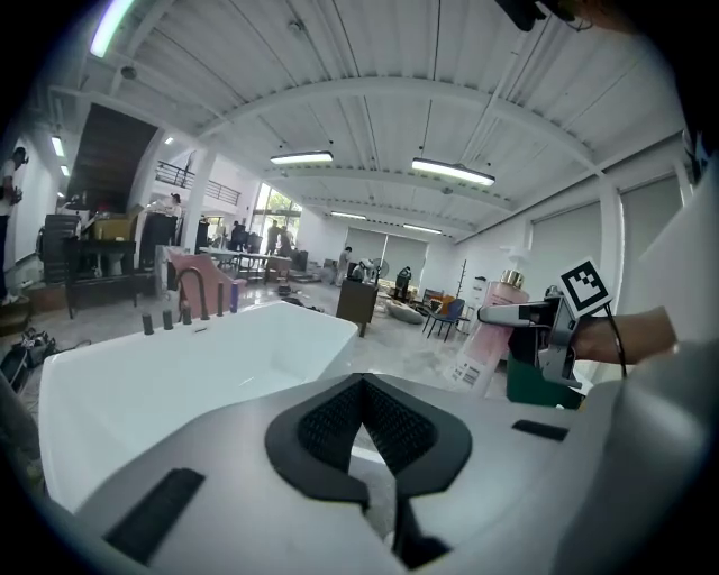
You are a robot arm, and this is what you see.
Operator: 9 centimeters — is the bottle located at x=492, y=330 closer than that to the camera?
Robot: no
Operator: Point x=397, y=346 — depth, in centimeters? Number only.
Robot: 244.7
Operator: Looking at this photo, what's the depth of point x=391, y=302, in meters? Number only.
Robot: 4.094
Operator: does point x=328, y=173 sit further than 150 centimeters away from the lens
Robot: yes
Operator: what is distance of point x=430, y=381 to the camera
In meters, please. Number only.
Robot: 1.677
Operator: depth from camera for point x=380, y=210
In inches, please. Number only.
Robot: 190.6
